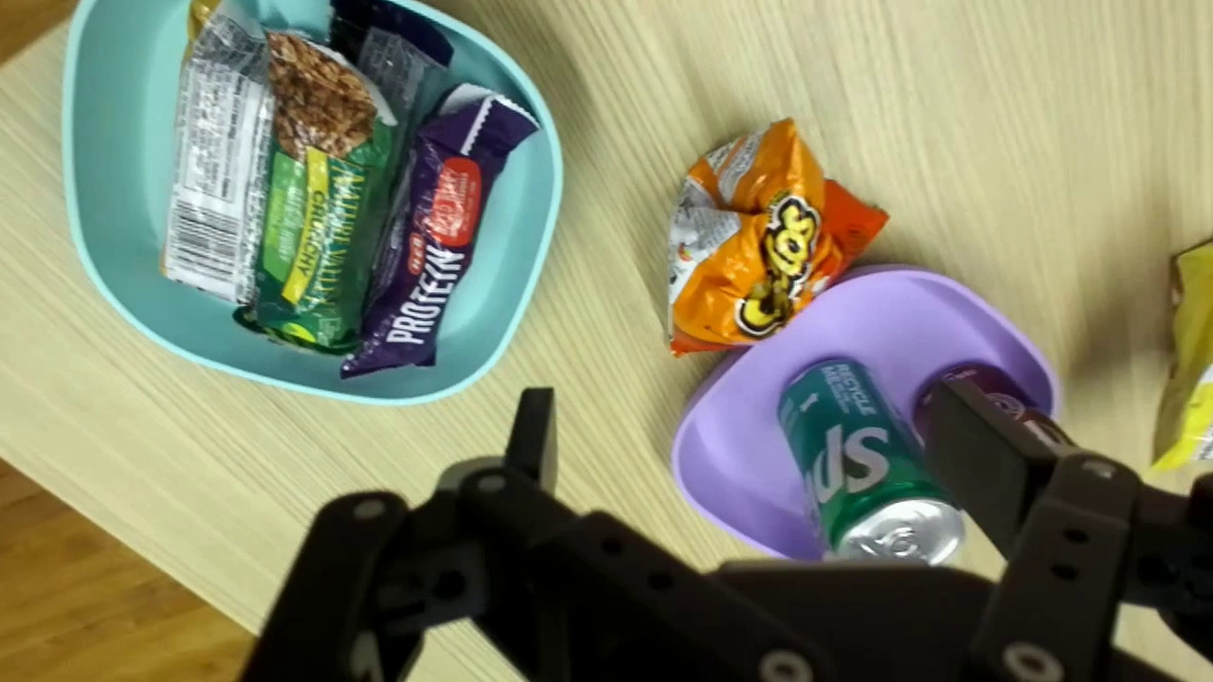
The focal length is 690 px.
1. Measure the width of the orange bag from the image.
9.0cm
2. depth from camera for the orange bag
26.9cm
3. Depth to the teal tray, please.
26.4cm
